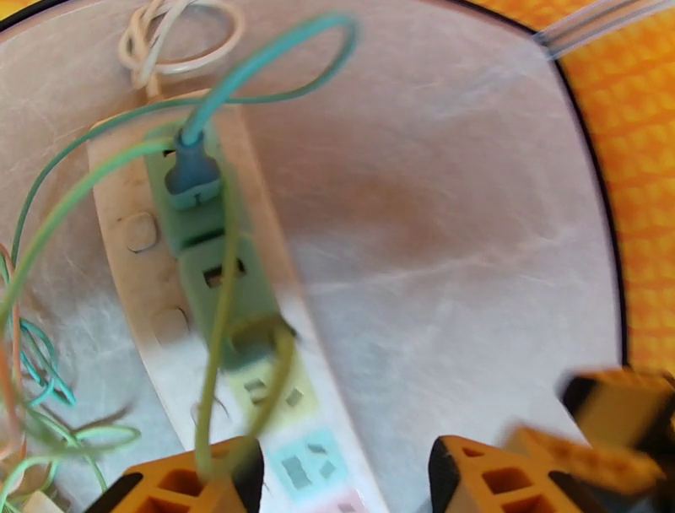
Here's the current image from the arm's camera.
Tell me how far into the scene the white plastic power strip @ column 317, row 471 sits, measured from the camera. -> Looks like 15.5cm.
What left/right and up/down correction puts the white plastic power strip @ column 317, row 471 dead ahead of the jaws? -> Slide 1.4cm left and 7.4cm down.
